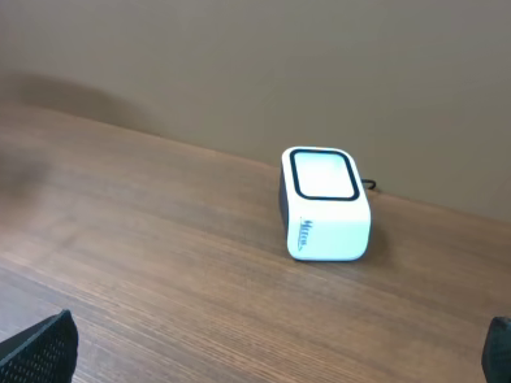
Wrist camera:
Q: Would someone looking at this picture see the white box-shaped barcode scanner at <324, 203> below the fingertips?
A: no
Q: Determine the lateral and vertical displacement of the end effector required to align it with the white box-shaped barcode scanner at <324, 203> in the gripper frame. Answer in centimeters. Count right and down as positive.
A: [4.4, 13.5]
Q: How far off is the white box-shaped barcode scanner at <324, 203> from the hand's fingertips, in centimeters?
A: 35.6
